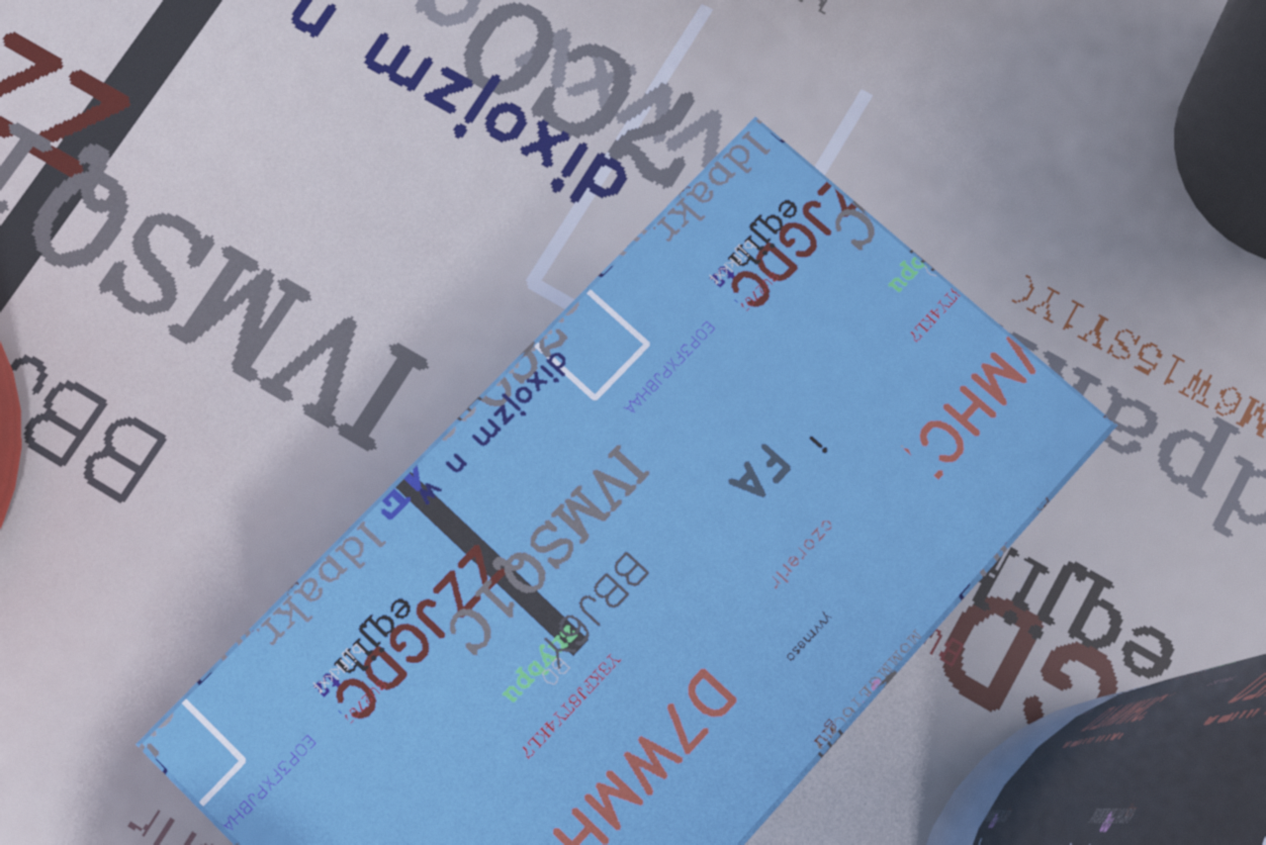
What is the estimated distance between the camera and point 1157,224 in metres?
0.31

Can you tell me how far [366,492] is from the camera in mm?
298

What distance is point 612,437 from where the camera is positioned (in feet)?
0.73

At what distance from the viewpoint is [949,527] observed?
8.62 inches

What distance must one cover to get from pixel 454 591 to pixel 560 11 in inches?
5.75

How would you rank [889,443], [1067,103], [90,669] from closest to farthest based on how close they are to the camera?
[889,443] < [90,669] < [1067,103]

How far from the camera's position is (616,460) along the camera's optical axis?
0.726 feet

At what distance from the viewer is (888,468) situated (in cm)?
22.1

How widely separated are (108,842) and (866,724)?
13.4cm

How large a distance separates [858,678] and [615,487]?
41 millimetres

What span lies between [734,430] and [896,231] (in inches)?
4.00

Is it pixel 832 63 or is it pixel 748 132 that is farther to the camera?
pixel 832 63

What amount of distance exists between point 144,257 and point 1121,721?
0.20 meters

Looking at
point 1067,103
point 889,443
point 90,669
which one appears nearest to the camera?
point 889,443

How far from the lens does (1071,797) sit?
7.96 inches

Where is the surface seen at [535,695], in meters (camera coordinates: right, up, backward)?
(-0.013, -0.036, -0.214)

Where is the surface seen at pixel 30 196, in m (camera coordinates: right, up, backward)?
(-0.115, 0.043, -0.312)

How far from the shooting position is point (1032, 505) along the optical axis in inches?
8.64

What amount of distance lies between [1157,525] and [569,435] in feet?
0.42

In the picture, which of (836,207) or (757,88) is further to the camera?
(757,88)

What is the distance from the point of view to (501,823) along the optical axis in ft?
0.69

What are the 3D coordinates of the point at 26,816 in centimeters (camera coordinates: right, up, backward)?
(-10.6, -6.9, -28.5)
